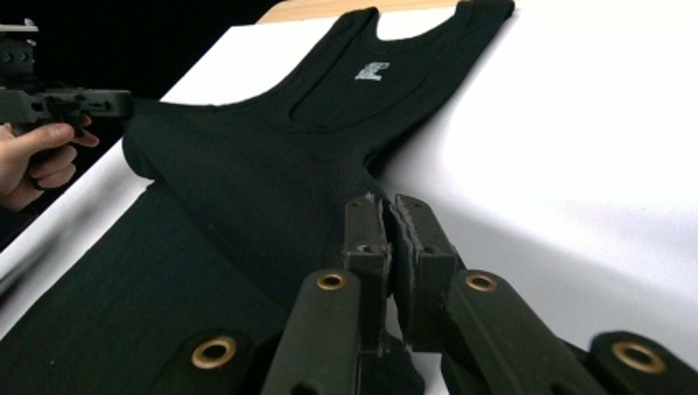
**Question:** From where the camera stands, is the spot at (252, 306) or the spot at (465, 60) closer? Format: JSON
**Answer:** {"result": "spot at (252, 306)"}

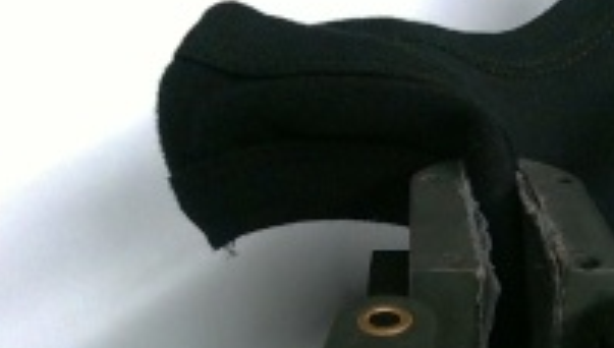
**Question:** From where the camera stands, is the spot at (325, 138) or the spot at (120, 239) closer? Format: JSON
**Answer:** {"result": "spot at (325, 138)"}

